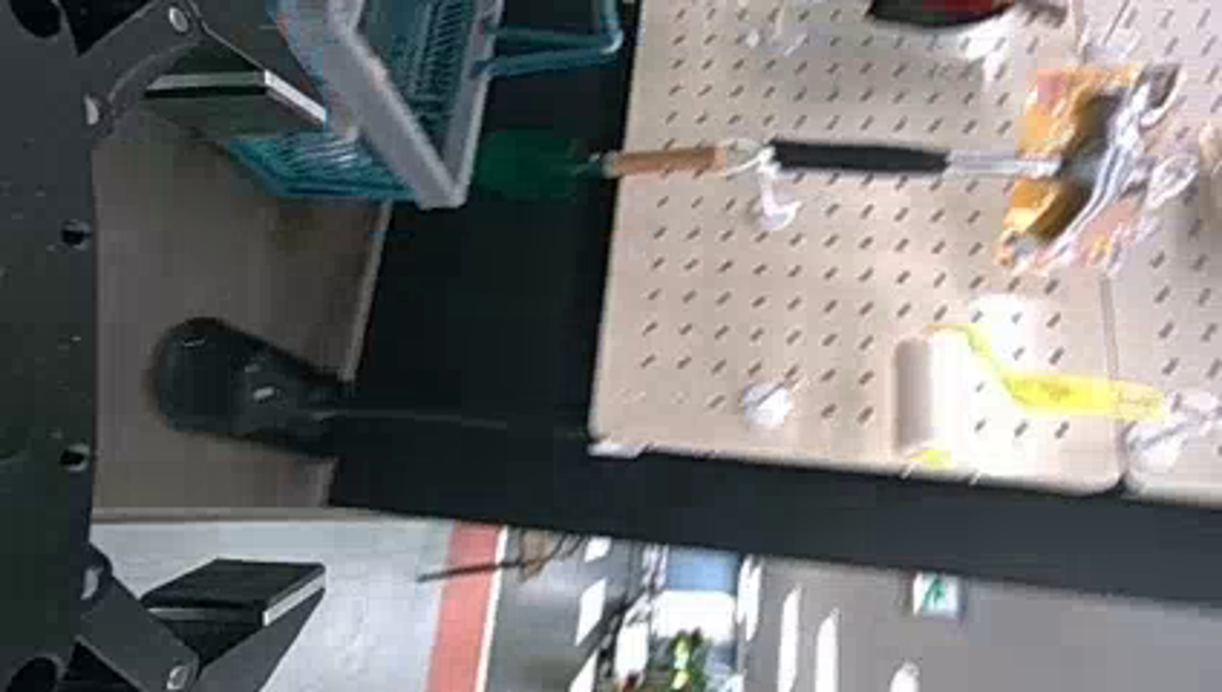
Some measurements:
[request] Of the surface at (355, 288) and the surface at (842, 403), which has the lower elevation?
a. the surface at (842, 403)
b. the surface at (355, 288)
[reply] b.
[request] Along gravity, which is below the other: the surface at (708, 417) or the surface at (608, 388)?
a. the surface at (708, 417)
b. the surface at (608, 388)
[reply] b.
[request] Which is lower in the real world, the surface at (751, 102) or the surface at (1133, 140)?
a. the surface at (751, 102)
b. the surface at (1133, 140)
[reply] a.
